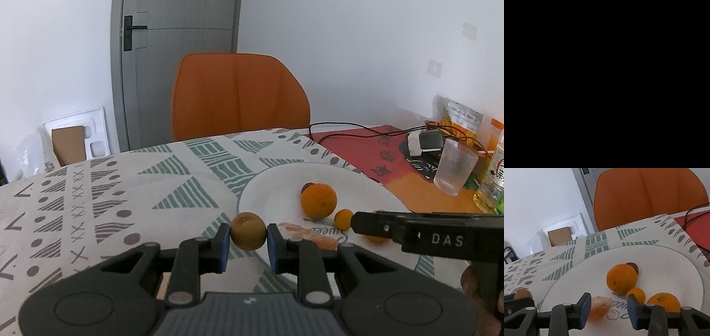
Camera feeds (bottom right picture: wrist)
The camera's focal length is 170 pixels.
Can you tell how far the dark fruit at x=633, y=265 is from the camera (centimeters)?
24.2 centimeters
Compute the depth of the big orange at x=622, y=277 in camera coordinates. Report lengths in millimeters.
217 millimeters
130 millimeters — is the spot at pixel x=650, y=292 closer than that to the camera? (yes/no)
No
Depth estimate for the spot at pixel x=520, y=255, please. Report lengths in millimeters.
1838 millimeters
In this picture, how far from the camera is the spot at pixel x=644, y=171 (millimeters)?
664 millimeters
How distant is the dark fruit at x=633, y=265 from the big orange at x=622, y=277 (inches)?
1.3 inches
